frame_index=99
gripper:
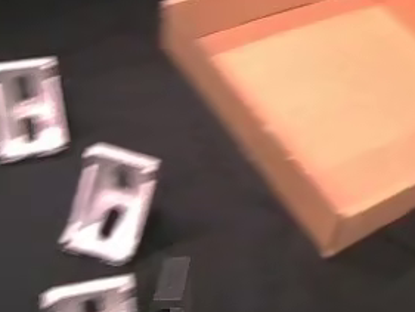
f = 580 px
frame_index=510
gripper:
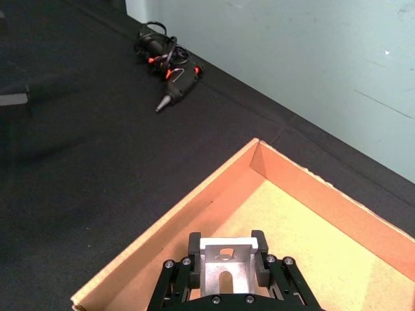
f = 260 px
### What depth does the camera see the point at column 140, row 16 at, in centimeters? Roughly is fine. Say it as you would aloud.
Eighty-six centimetres

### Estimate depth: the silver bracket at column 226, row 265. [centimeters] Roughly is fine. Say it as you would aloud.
Fifteen centimetres

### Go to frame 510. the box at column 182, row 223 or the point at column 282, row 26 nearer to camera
The box at column 182, row 223

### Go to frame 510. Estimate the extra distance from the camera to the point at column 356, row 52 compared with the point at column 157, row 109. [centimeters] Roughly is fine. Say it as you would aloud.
Twenty centimetres

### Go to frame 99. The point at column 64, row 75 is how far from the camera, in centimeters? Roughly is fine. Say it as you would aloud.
Forty centimetres

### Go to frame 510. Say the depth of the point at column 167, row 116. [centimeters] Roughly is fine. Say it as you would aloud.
Thirty-two centimetres

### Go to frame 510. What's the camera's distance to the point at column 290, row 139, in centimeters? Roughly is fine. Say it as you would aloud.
Thirty-three centimetres

